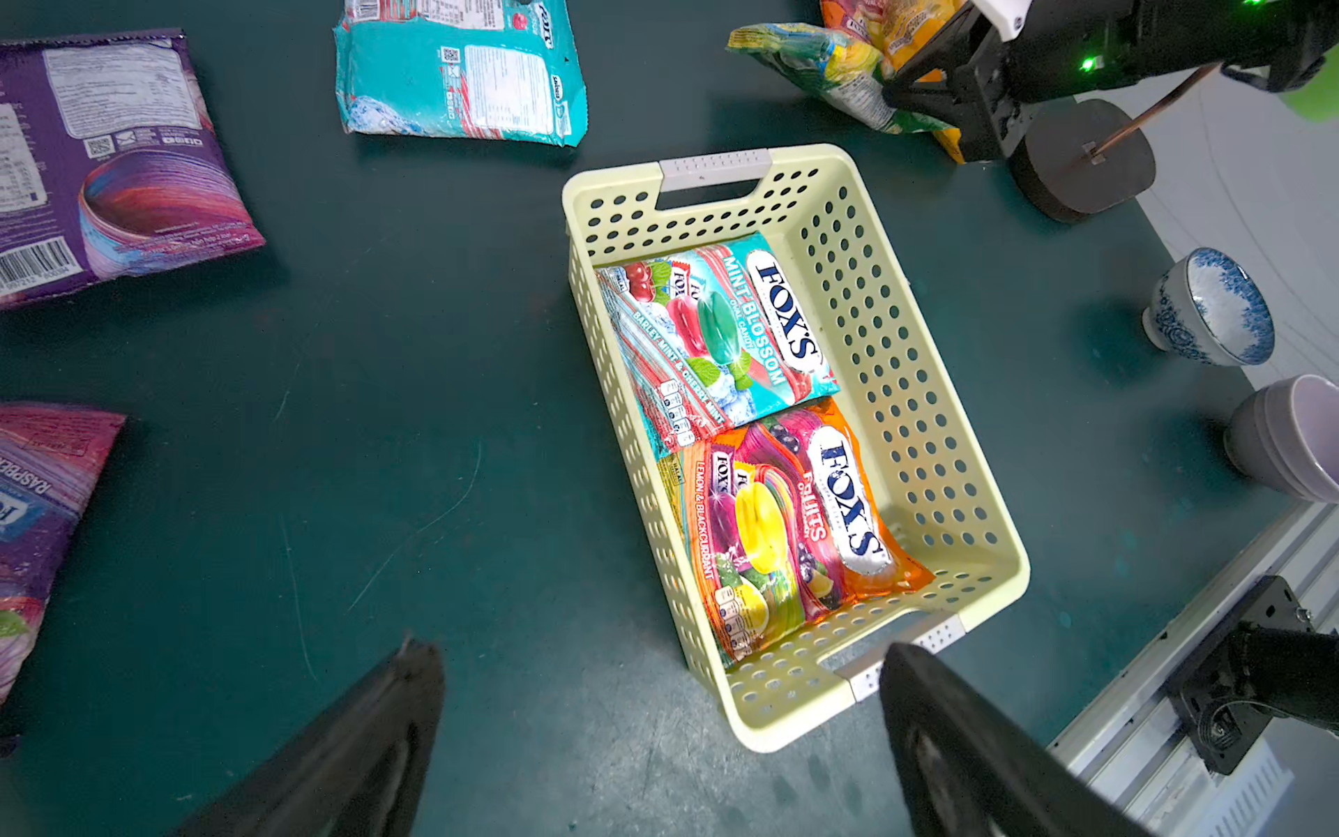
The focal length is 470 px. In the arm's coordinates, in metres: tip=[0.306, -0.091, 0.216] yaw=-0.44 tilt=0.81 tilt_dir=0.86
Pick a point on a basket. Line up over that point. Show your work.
Basket: at (811, 207)
Going straight down, the gripper lands at: (571, 598)
Gap right in the image ≈ 0.165 m
Gap up in the image ≈ 0.263 m
Image right, in the arm's axes = (cos(yaw), sin(yaw)) = (cos(-0.44), sin(-0.44)) = (0.905, -0.426)
Image up, in the arm's axes = (-sin(yaw), cos(yaw)) = (0.426, 0.905)
Move = gap right * image right + gap up * image up = 0.165 * (0.905, -0.426) + 0.263 * (0.426, 0.905) = (0.261, 0.168) m
New position = tip + move = (0.306, -0.091) + (0.261, 0.168) = (0.567, 0.077) m
Length of the move = sqrt(0.261^2 + 0.168^2) = 0.310 m
Already lined up (within 0.02 m)? 0.310 >= 0.02, so no
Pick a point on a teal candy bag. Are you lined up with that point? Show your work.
Teal candy bag: at (443, 68)
Going straight down, the gripper lands at: (571, 598)
Gap right in the image ≈ -0.108 m
Gap up in the image ≈ 0.330 m
Image right, in the arm's axes = (cos(yaw), sin(yaw)) = (cos(-0.44), sin(-0.44)) = (0.905, -0.426)
Image up, in the arm's axes = (-sin(yaw), cos(yaw)) = (0.426, 0.905)
Move = gap right * image right + gap up * image up = -0.108 * (0.905, -0.426) + 0.330 * (0.426, 0.905) = (0.043, 0.345) m
New position = tip + move = (0.306, -0.091) + (0.043, 0.345) = (0.349, 0.254) m
Length of the move = sqrt(0.043^2 + 0.345^2) = 0.348 m
Lined up (within 0.02 m)? 0.348 >= 0.02, so no
